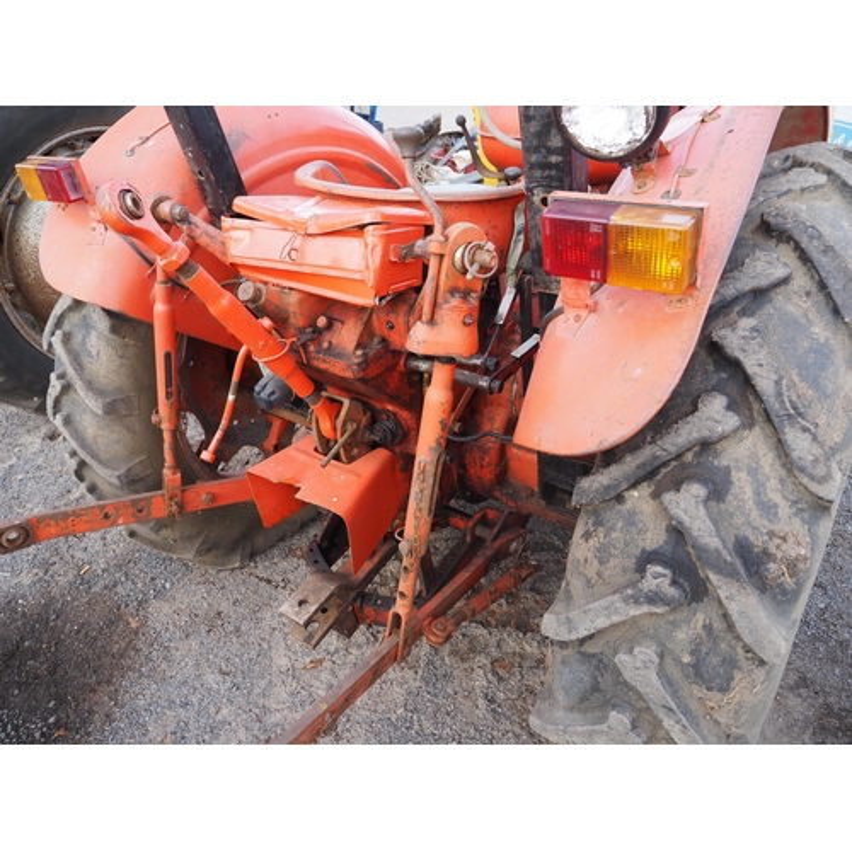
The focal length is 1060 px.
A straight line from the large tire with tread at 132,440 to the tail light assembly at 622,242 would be 1.11 m long.
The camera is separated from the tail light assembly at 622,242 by 1.30 m.
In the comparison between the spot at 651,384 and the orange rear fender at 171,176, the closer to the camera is the spot at 651,384.
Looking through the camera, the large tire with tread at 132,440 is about 2.03 m away.
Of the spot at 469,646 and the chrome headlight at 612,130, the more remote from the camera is the spot at 469,646.
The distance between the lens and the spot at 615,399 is 1.39 m.
